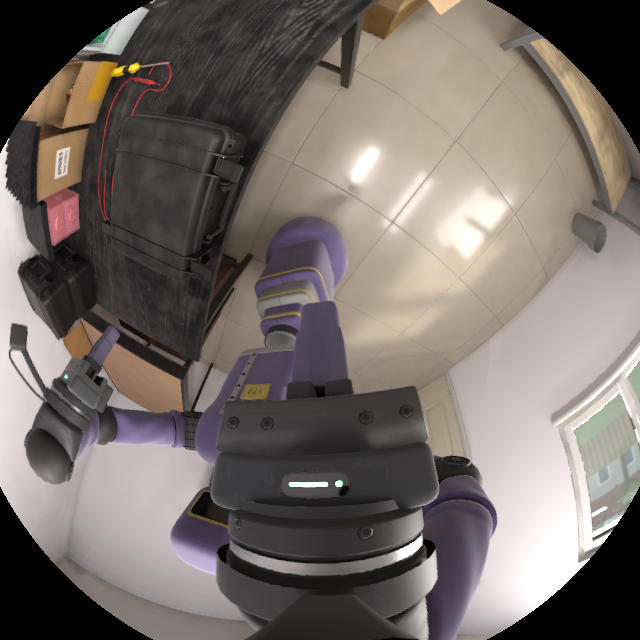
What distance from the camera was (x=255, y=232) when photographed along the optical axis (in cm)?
113.2

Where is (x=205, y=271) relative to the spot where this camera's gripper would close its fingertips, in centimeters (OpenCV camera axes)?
(-19.2, -7.7, 19.3)

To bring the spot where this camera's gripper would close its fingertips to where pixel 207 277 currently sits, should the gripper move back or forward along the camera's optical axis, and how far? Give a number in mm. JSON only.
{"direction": "forward", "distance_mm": 200}

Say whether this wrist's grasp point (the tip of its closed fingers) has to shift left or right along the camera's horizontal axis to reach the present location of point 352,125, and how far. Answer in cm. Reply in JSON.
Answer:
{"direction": "right", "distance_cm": 15.1}

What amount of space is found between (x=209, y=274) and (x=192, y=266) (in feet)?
0.129

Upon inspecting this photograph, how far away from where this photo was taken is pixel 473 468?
0.145m

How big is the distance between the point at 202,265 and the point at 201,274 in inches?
0.78

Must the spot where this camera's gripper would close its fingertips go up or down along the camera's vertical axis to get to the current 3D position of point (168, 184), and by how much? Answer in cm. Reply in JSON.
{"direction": "up", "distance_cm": 19.4}

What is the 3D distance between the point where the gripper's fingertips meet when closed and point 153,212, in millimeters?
338

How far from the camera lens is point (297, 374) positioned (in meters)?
0.089

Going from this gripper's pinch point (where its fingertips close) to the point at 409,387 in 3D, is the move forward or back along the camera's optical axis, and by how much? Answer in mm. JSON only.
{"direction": "back", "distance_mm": 64}

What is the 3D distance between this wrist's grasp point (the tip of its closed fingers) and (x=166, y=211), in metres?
0.313

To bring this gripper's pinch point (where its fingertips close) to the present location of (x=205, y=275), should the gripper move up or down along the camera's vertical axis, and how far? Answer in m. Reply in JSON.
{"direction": "up", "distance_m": 0.071}

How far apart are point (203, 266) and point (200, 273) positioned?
19mm

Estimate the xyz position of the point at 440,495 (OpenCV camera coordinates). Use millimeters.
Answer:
(98, 143, 117)

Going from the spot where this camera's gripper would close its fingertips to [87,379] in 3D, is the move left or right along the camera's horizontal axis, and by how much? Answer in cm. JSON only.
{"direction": "left", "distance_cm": 24.4}

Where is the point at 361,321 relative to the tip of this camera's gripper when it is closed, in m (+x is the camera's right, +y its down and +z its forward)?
(0.293, 0.015, 1.387)

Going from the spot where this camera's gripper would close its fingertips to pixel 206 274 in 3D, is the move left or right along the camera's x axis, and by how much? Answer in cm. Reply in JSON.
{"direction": "left", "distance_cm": 19.1}

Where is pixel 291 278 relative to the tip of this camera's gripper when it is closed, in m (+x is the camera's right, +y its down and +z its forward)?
(-0.098, -0.138, 0.602)

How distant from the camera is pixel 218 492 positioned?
0.046 metres
